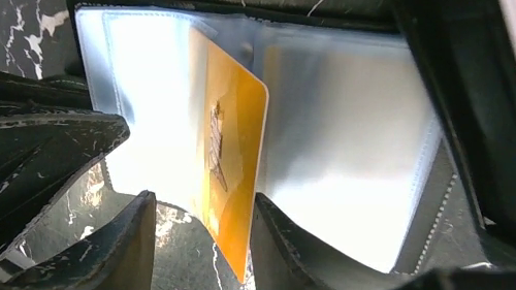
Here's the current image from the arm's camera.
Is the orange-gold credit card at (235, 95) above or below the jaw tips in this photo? above
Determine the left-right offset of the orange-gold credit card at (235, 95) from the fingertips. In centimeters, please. 1.1 to the right
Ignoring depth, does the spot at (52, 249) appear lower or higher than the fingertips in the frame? lower
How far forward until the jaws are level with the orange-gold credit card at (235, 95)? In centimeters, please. 1.7
